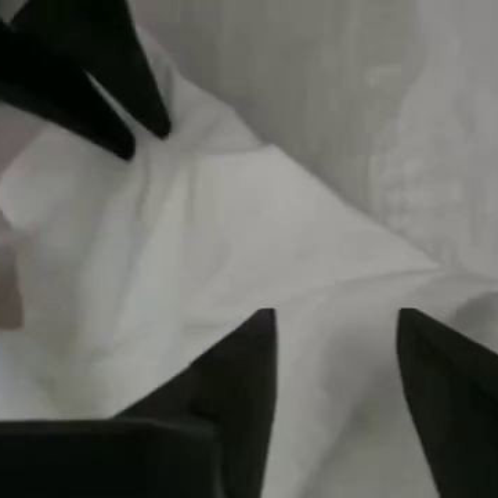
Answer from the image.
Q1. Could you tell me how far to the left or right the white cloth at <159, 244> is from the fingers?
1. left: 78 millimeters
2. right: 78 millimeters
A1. 1.

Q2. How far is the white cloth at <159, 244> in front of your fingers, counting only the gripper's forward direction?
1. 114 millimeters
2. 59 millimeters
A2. 1.

